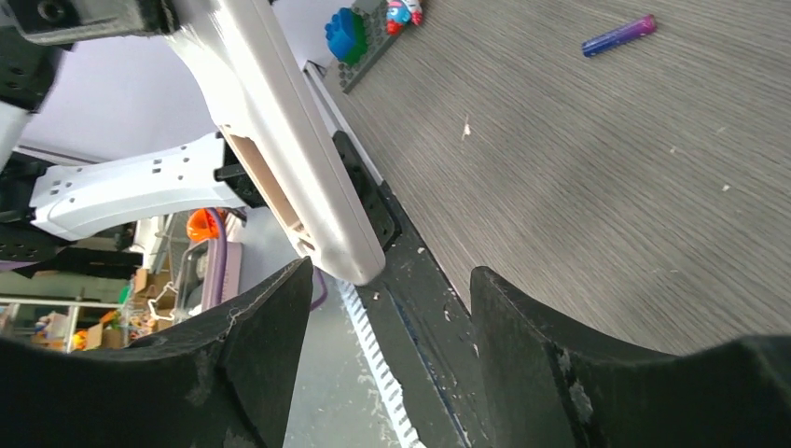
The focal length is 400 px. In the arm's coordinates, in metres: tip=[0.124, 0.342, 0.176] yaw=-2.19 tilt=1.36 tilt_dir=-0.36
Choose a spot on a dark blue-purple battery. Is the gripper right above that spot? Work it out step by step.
Dark blue-purple battery: pixel (641, 27)
Going straight down, the gripper lands at: (595, 313)
Offset right in the picture ≈ 0.065 m
Offset up in the picture ≈ 0.168 m
Picture right, in the arm's axes = (cos(yaw), sin(yaw)) = (cos(-2.19), sin(-2.19)) = (-0.580, -0.814)
Picture up, in the arm's axes = (-sin(yaw), cos(yaw)) = (0.814, -0.580)
Move = offset right · picture right + offset up · picture up = 0.065 · (-0.580, -0.814) + 0.168 · (0.814, -0.580) = (0.099, -0.150) m
Target = tip + move = (0.124, 0.342) + (0.099, -0.150) = (0.223, 0.192) m
Distance to move = √(0.099² + (-0.150)²) = 0.180 m
Lined up (within 0.02 m)? 0.180 ≥ 0.02, so no
